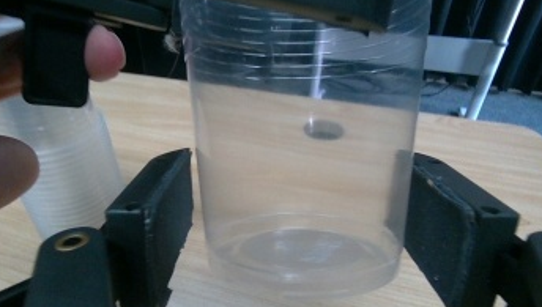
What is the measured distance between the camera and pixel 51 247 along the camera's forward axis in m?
0.06

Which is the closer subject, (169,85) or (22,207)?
(22,207)

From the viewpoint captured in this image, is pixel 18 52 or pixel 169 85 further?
pixel 169 85

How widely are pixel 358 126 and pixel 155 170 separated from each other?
0.05m

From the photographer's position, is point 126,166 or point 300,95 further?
point 126,166

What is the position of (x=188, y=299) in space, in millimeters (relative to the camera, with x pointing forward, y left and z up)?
(225, 55, -98)

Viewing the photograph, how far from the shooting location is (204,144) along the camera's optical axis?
99 mm

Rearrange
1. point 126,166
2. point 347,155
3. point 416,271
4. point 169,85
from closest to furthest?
point 347,155 → point 416,271 → point 126,166 → point 169,85

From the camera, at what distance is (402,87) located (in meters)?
0.09

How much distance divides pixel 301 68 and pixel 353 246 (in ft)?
0.17

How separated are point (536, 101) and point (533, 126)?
13.22 inches

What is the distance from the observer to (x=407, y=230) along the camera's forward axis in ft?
0.30

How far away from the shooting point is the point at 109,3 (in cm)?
10.0

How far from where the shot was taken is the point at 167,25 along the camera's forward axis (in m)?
0.11

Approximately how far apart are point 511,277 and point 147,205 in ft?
0.25

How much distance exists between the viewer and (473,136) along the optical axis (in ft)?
1.35

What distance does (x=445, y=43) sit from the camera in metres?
1.53

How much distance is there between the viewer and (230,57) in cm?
8.5

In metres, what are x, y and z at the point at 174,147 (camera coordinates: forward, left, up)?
(0.378, 0.108, 0.007)

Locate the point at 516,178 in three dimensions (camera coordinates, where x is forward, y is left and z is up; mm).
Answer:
(346, -242, -25)

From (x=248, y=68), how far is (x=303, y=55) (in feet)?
0.05

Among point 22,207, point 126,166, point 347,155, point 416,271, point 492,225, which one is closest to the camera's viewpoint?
point 492,225

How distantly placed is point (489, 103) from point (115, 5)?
2180 mm
